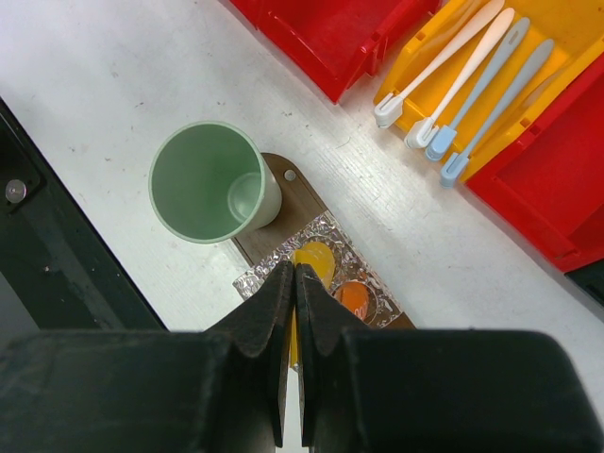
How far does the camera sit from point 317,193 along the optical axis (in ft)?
1.25

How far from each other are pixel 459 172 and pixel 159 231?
0.33 metres

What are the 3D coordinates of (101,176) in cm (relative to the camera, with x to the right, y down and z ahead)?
(-24.3, -5.9, 45.1)

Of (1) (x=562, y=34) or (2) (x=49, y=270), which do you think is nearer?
(1) (x=562, y=34)

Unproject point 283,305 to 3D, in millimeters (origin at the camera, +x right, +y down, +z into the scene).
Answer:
(-4, 22, 100)

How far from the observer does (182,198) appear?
299 mm

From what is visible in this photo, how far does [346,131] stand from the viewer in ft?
1.32

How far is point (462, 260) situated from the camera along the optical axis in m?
0.38

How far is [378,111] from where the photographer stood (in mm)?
334

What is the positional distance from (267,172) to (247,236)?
131mm

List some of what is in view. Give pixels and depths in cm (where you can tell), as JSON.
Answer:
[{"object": "orange tube", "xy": [354, 298], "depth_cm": 28.8}, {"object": "yellow tube", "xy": [313, 261]}]

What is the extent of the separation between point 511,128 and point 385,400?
33.0 centimetres

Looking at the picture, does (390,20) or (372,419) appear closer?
(372,419)

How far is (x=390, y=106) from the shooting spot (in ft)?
1.09

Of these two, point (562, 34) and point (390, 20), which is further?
point (562, 34)

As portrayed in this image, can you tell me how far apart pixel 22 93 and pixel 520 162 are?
0.60 m

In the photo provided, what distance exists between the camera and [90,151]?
1.489ft

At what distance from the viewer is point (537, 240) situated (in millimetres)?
337
